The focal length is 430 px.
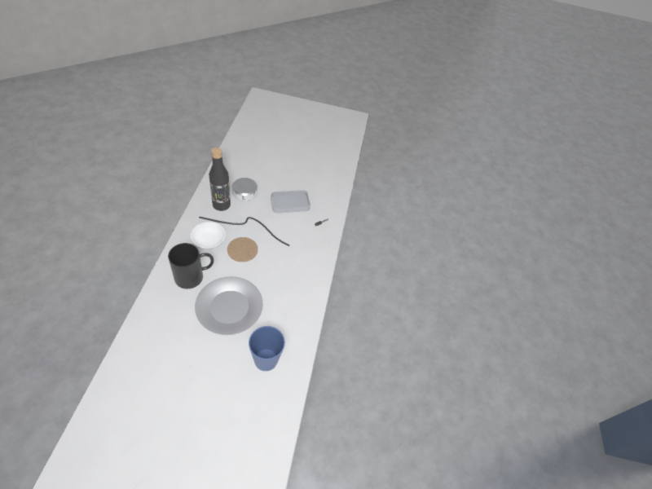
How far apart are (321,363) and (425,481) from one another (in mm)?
571

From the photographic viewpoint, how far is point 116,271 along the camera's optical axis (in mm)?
1934

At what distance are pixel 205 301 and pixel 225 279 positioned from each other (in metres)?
0.086

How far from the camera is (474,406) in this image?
176.8cm

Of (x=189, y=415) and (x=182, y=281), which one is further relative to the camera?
(x=182, y=281)

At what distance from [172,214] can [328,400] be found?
46.72 inches

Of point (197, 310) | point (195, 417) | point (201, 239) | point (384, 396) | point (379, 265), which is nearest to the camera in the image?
point (195, 417)

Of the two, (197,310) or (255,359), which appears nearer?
(255,359)

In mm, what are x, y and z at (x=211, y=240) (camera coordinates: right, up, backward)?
(-357, 11, -1348)

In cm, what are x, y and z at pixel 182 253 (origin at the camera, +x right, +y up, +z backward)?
(-40.8, -2.4, -122.7)

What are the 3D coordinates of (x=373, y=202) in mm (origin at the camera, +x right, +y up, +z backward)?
(264, 233, -2401)

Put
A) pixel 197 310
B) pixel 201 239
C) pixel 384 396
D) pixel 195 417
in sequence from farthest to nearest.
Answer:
pixel 384 396
pixel 201 239
pixel 197 310
pixel 195 417

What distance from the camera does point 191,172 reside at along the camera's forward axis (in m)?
2.365

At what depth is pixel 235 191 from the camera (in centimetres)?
144.9

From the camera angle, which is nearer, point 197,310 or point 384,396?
point 197,310

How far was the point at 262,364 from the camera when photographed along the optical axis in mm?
1072

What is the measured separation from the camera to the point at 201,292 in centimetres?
122.2

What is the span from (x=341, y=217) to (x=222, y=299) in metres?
0.495

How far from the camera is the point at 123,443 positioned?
980mm

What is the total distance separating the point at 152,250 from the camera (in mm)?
2026

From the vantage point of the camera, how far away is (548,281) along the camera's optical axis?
87.26 inches

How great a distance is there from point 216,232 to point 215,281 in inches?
7.38

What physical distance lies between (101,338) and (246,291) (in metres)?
0.869
